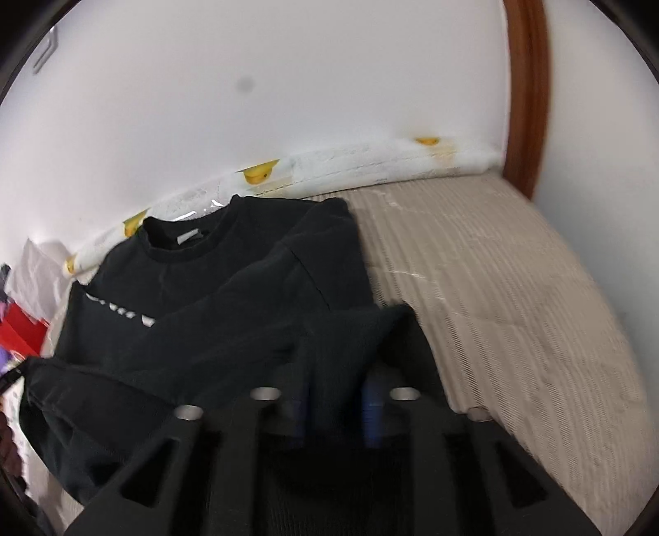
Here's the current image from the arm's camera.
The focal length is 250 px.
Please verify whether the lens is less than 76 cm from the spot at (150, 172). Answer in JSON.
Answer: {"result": true}
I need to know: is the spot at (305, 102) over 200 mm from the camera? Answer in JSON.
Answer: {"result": true}
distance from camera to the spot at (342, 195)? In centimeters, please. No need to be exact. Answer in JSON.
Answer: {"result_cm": 35}
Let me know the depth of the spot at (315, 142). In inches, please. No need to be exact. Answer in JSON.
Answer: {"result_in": 13}
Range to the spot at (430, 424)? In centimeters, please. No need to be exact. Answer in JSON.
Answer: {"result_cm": 7}
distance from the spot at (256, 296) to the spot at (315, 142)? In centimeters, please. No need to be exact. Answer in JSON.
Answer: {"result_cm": 25}
